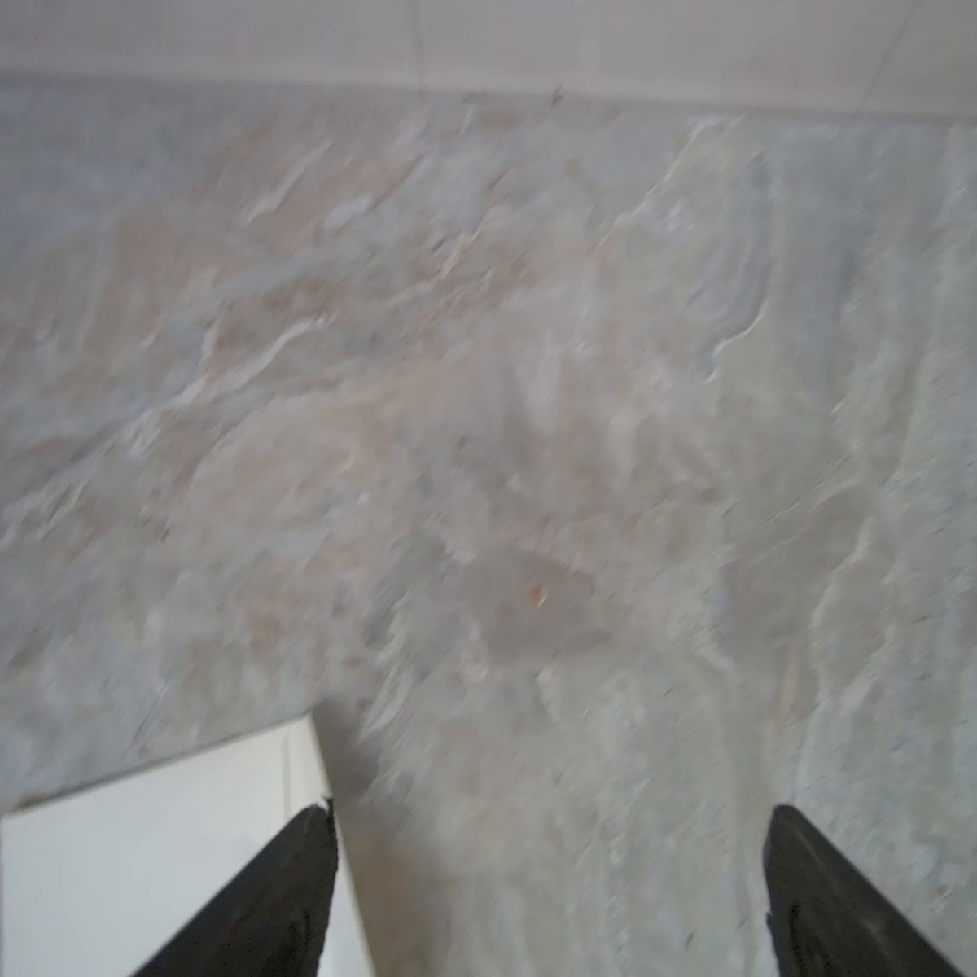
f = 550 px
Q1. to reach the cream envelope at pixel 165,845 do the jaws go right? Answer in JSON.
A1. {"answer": false}

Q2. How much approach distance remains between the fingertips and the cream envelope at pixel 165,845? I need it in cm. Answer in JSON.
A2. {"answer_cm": 7.9}

